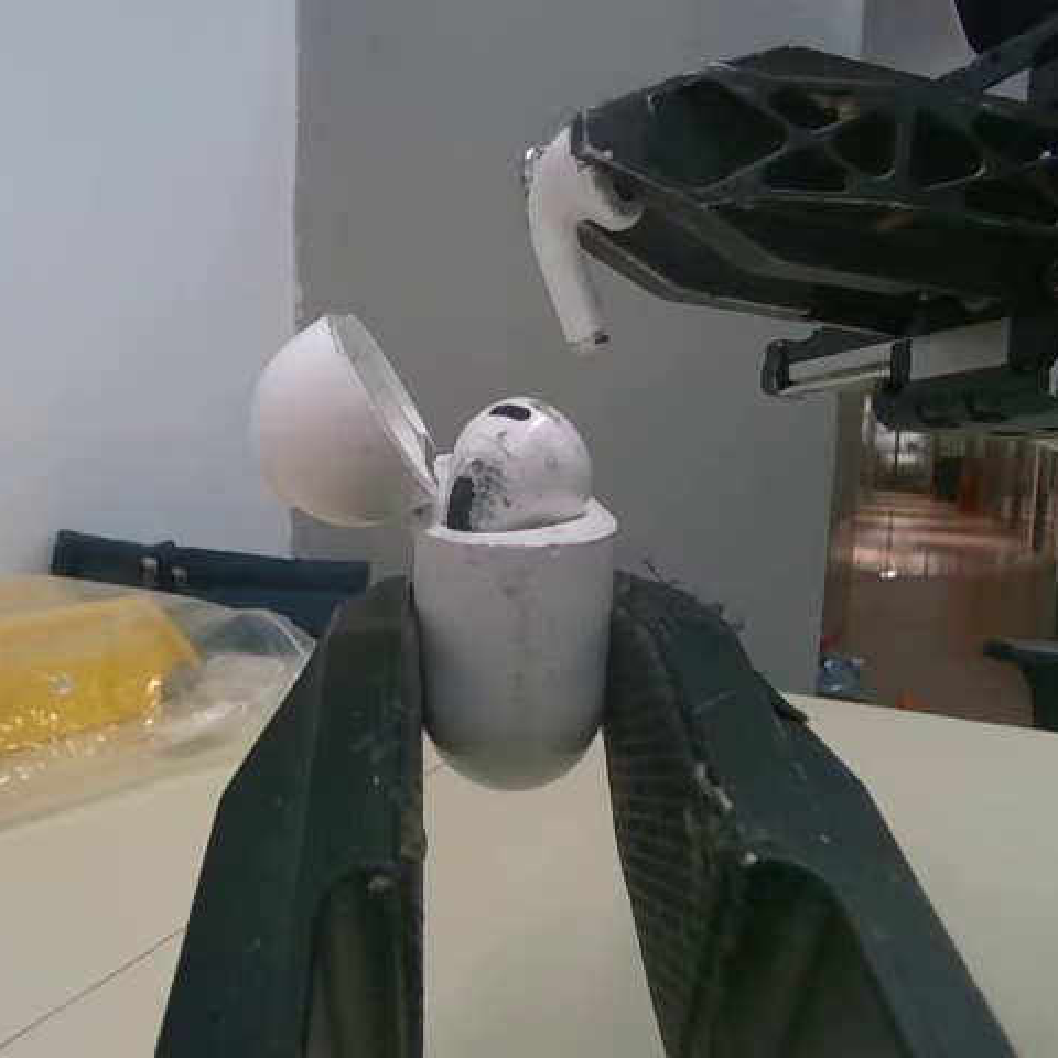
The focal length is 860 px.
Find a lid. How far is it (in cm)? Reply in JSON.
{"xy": [340, 439], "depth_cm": 8.3}
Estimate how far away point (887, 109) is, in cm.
8.8
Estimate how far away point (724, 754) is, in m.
0.064
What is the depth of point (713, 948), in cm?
6.2
